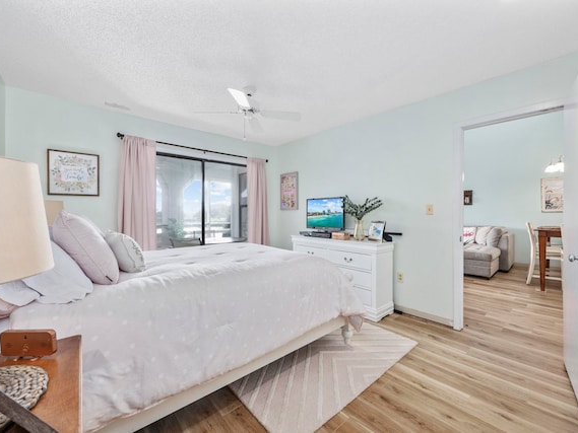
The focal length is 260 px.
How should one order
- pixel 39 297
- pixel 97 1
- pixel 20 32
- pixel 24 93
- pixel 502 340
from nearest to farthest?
1. pixel 39 297
2. pixel 97 1
3. pixel 20 32
4. pixel 502 340
5. pixel 24 93

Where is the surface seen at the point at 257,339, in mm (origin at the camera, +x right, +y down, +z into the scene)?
(-193, 767, 1627)

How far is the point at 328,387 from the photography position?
5.85ft

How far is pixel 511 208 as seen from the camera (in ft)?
17.4

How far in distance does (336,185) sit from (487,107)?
1968 millimetres

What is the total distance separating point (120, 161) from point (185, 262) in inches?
89.1

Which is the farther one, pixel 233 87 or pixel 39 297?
pixel 233 87

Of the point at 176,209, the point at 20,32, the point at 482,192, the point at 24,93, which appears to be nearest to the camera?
the point at 20,32

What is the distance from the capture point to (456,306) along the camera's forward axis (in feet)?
8.54

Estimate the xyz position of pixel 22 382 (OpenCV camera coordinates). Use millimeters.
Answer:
(-694, 435, 703)

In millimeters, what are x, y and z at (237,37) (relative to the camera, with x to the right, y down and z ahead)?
(-365, -1278, 1859)

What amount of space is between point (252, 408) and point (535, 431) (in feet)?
5.26

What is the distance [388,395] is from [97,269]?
6.26 ft

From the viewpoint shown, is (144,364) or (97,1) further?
(97,1)

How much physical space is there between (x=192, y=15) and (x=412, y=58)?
65.8 inches

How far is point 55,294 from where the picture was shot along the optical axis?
1.15 m

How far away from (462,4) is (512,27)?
526 mm

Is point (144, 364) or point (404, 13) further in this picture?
point (404, 13)

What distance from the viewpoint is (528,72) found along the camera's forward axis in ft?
7.27

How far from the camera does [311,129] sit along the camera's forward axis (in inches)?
157

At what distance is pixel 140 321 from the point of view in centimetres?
124

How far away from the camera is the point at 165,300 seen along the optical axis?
52.6 inches

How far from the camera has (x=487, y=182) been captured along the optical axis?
5.66 meters
